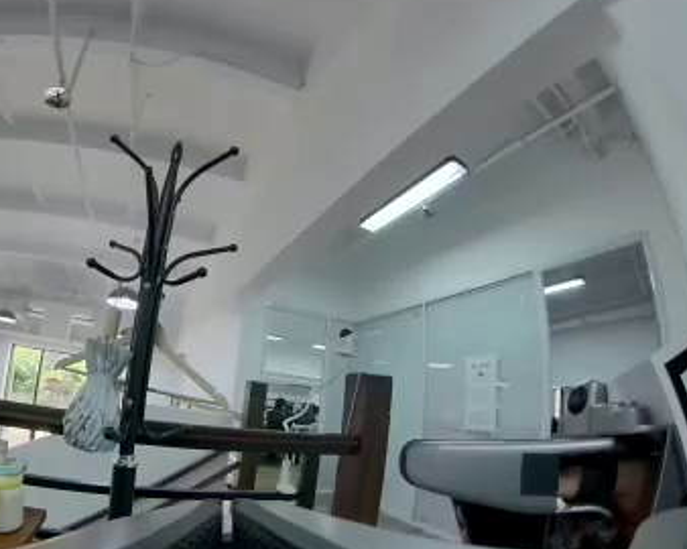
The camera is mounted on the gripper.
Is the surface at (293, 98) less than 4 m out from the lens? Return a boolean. True
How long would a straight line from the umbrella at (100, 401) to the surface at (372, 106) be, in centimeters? 174.0 cm
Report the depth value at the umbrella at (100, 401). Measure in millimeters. 386 mm
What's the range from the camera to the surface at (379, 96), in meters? 1.601 m
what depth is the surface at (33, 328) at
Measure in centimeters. 419.1 cm
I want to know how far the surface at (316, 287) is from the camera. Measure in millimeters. 4406 mm
